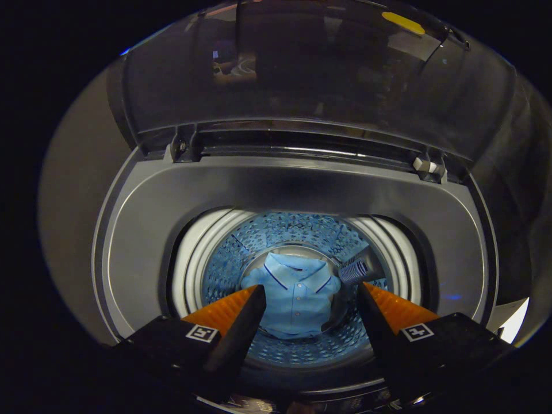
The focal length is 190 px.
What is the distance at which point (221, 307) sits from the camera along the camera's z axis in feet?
0.343

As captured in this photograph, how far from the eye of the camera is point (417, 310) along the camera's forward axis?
7.2 centimetres

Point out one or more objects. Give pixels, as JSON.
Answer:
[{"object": "light blue shirt", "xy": [294, 292]}, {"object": "lid", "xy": [315, 75]}]

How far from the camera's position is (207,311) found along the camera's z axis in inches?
3.82

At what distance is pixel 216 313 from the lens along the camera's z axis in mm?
96

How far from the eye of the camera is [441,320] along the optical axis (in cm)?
4.8

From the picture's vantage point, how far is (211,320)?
8.7 cm

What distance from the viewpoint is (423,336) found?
4.2cm

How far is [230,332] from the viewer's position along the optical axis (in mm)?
76
